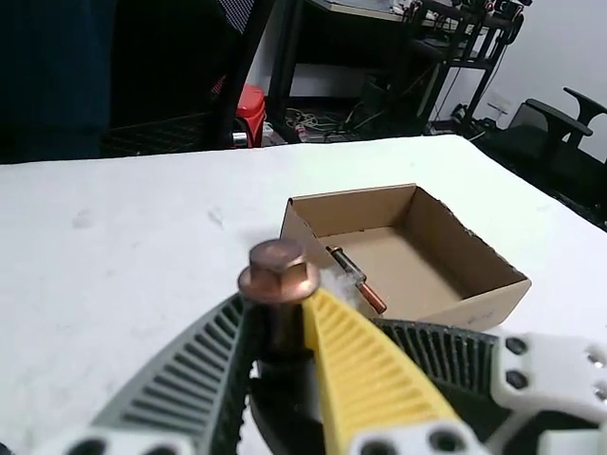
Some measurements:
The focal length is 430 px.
Distance from camera to the surface at (568, 220) minus distance to the surface at (159, 305): what is it?
A: 4.9 inches
B: 10.2 inches
C: 7.1 inches
B
Distance from camera to the surface at (602, 47) minus distance to the surface at (122, 118): what is it?
A: 86.7 inches
B: 35.6 inches
C: 22.8 inches
D: 55.5 inches
D
Distance from camera to the surface at (502, 96) minus distance to the surface at (340, 365): what is it?
A: 93.9 inches
B: 180.5 inches
A
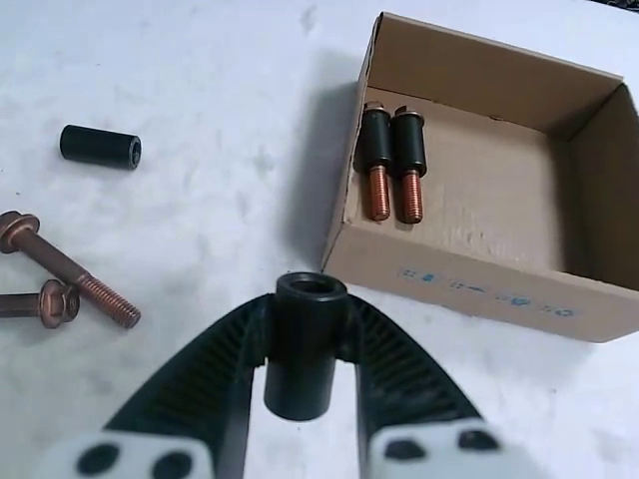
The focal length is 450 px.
Distance from camera to the surface at (505, 204) minus distance to the surface at (261, 427): what is it?
A: 5.3 inches
B: 3.0 inches
C: 9.4 inches
B
Distance from camera to the surface at (496, 305) minus distance to the surface at (284, 346): what is it?
A: 3.7 inches
B: 5.7 inches
A
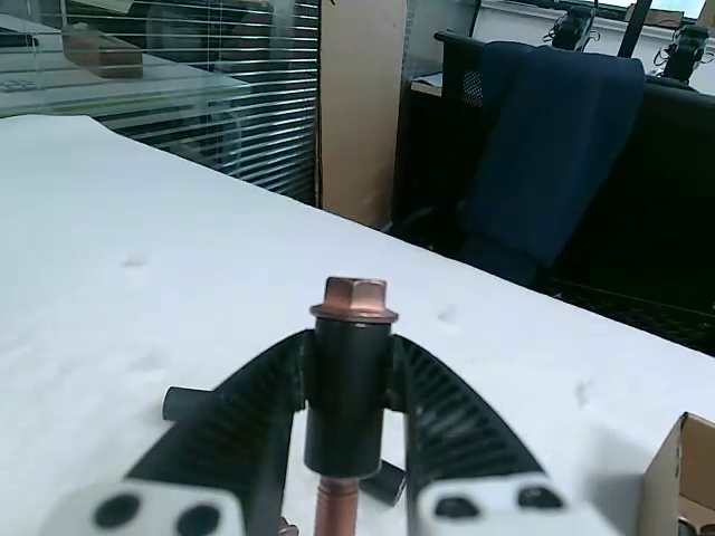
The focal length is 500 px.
Distance from camera to the surface at (609, 162) minus distance to the surface at (151, 474): what is it?
A: 7.0 inches
B: 16.2 inches
C: 4.6 inches
D: 10.6 inches
B
Distance from camera to the surface at (106, 200) minus distance to the surface at (141, 289): what is it?
A: 4.6 inches
B: 2.8 inches
A
